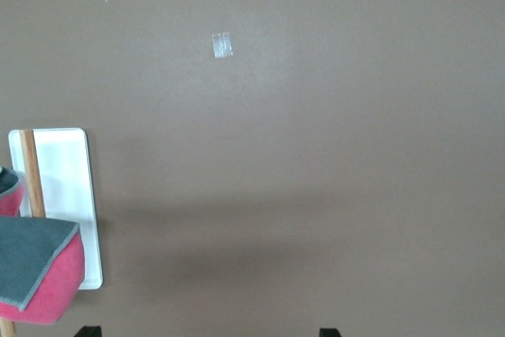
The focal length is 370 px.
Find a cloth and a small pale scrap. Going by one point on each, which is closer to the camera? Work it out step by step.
Cloth: pixel (26, 263), depth ≈ 42.4 cm
Small pale scrap: pixel (222, 44), depth ≈ 49.3 cm
Depths: 42.4 < 49.3
Closer to the camera: cloth
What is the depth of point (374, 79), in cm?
50.4
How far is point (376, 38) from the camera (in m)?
0.493
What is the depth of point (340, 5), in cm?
48.5
